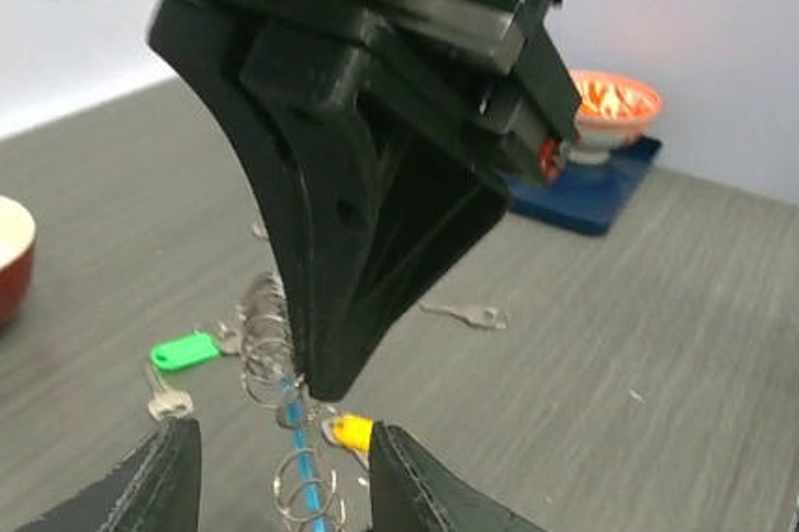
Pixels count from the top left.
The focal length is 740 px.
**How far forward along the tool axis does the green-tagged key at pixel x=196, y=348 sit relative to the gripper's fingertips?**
Approximately 213 mm

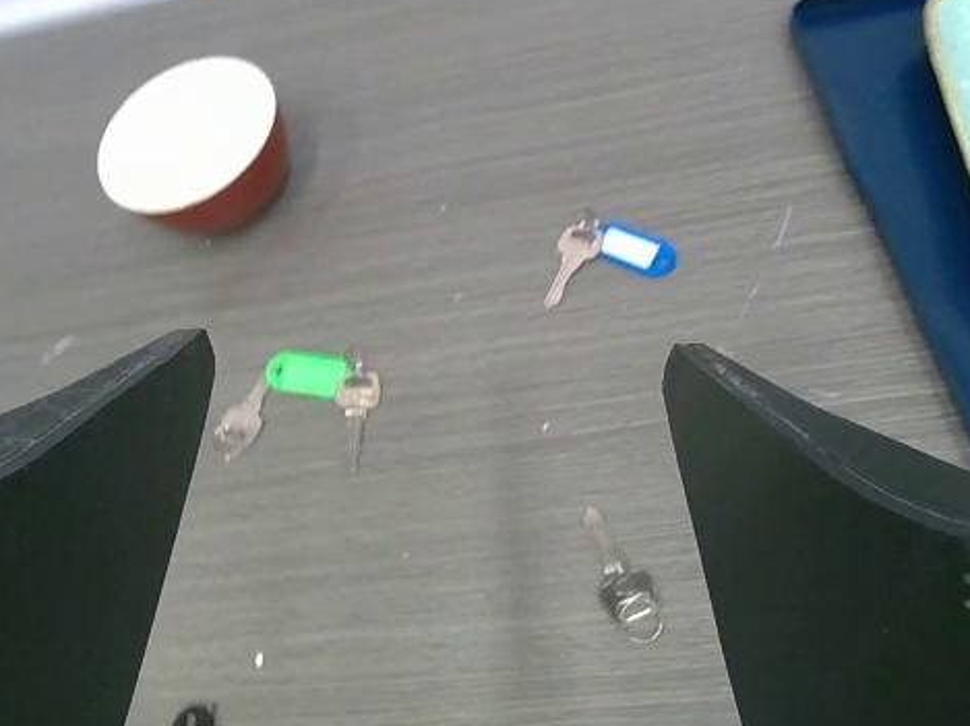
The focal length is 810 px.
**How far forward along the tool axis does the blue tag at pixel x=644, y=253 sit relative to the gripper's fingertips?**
Approximately 203 mm

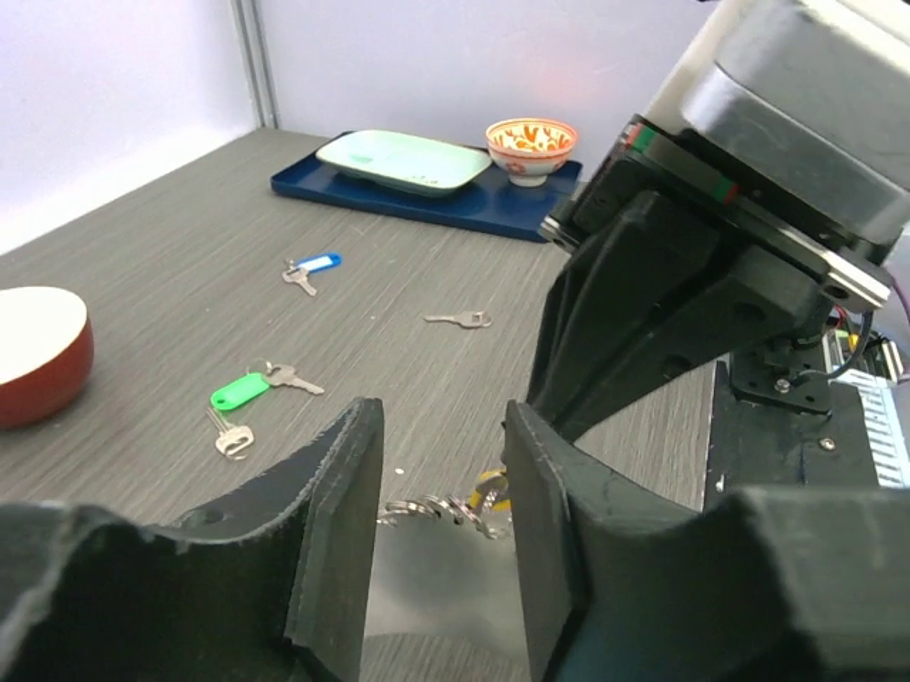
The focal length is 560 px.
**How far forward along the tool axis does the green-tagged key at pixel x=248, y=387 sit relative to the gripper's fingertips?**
Approximately 165 mm

